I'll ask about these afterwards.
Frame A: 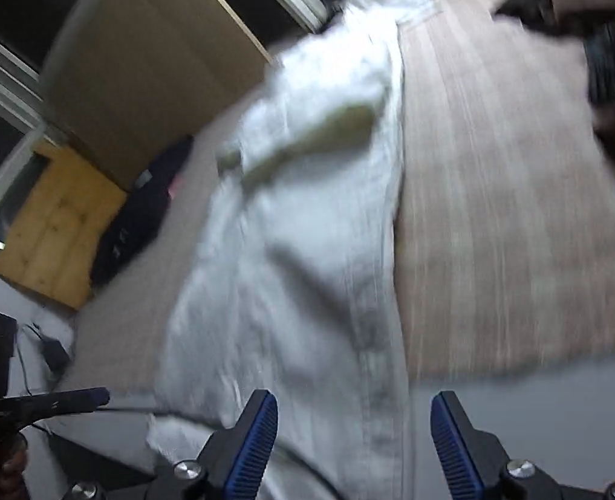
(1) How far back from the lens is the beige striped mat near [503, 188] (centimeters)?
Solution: 19.6
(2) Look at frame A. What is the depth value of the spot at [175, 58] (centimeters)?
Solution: 64.1
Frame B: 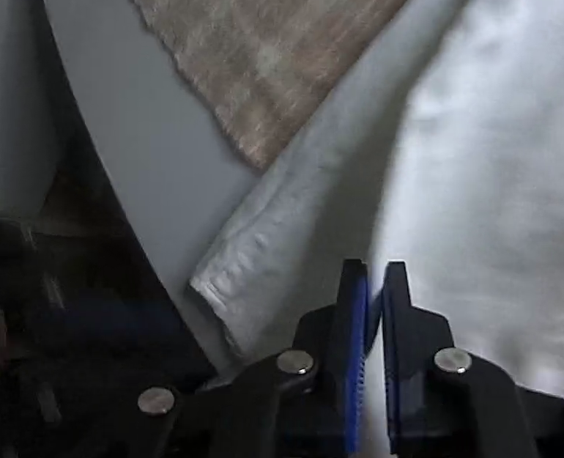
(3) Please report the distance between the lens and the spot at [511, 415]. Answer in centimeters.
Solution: 6.3
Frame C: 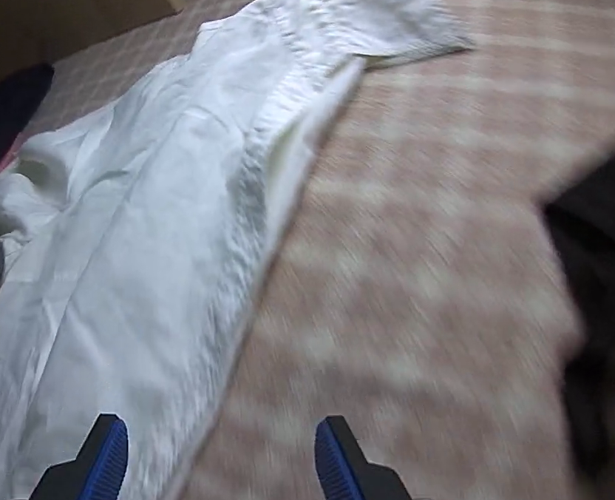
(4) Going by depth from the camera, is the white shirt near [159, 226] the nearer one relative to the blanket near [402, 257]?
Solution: No.
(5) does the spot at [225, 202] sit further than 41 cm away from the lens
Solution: No.
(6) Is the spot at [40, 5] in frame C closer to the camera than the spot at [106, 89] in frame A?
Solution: Yes.
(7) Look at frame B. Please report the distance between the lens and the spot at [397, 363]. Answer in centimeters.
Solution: 8.7
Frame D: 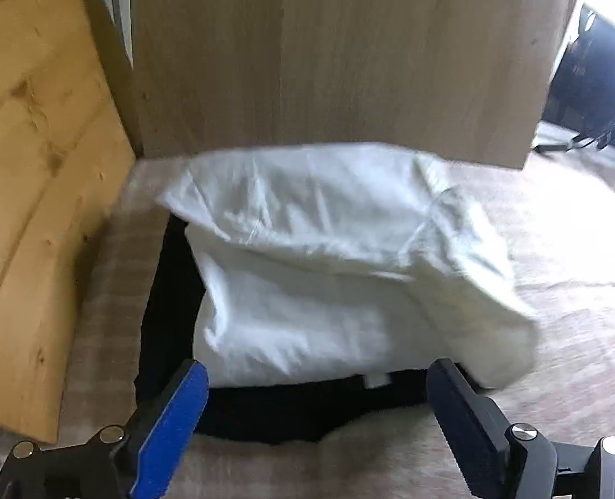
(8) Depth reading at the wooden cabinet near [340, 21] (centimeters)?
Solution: 31.7
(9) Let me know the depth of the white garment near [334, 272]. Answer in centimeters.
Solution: 24.1
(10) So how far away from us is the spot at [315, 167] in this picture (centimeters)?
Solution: 28.3
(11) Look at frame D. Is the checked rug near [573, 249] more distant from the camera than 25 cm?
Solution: Yes.
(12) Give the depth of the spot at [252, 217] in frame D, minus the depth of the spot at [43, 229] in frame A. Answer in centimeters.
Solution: -54.3
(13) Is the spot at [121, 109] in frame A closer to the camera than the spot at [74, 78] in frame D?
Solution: No.
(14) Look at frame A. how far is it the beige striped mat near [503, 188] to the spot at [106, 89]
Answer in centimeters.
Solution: 83.7
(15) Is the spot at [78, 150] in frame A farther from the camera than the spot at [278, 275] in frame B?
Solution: Yes.
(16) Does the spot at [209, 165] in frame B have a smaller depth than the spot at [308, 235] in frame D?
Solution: Yes.
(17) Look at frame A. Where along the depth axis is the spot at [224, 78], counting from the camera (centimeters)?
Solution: 67.0
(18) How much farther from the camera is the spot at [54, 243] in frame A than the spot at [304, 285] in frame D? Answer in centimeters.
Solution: 57.0
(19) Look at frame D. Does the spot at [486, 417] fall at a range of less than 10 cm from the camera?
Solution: Yes.
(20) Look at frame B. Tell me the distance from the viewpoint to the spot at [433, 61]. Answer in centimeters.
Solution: 12.4
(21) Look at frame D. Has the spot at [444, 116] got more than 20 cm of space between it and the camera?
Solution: Yes.
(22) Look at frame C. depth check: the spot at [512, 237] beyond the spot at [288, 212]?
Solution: No.
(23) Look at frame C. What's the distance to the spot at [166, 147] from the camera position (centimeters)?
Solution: 26.4
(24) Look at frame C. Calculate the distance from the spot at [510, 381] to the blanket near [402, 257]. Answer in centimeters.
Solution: 7.4
